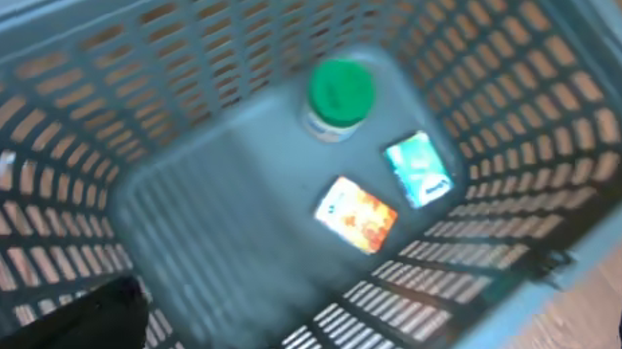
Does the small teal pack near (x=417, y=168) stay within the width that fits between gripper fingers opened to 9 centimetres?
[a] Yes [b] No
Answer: [a] Yes
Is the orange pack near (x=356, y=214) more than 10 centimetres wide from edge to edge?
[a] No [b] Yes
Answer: [a] No
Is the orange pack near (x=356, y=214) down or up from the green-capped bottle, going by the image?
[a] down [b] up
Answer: [a] down
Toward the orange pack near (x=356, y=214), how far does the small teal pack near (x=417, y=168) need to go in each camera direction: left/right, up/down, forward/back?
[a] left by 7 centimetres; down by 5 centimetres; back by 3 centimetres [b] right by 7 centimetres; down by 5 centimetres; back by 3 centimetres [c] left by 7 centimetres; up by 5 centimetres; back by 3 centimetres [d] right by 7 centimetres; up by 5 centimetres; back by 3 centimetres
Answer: [a] left by 7 centimetres; down by 5 centimetres; back by 3 centimetres
